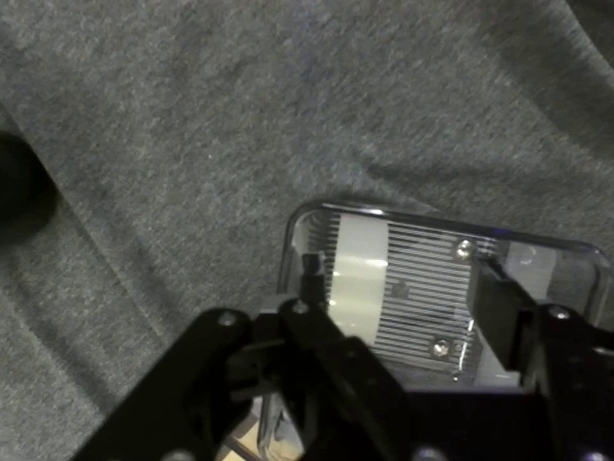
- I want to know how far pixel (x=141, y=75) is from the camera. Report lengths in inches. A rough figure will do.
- approx. 8 in
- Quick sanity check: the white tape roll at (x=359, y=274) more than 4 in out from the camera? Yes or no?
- yes
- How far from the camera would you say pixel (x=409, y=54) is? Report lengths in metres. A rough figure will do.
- approx. 0.20 m
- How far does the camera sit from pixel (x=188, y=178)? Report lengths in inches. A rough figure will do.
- approx. 9 in
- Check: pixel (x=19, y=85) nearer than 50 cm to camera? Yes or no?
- yes
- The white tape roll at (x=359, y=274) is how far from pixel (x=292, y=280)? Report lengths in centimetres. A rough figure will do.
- approx. 3 cm
